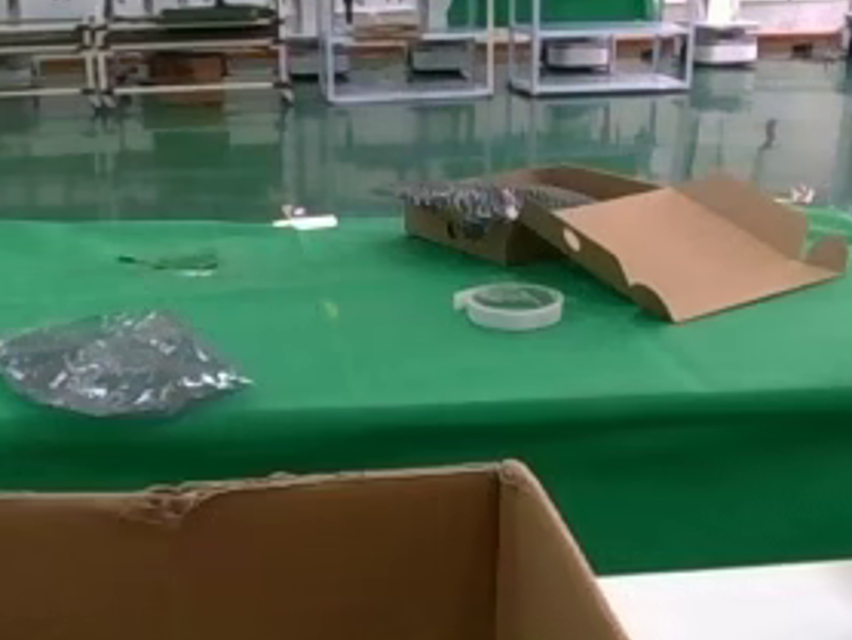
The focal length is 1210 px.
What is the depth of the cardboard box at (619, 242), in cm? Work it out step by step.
Real size ~ 44.4 cm
Opposite edges: (408, 230), (848, 256)
Size in pixels = sqrt((848 - 408)**2 + (256 - 230)**2) = 441 px
Depth = focal length * real size / size in pixels = 1210 * 44.4 / 441 = 121.8 cm
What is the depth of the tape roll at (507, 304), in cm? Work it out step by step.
Real size ~ 9.8 cm
Opposite edges: (455, 306), (562, 306)
Size in pixels = 562 - 455 = 107 px
Depth = focal length * real size / size in pixels = 1210 * 9.8 / 107 = 110.8 cm
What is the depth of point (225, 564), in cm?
38.3
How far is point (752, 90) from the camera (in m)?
6.440
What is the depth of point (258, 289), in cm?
116.0
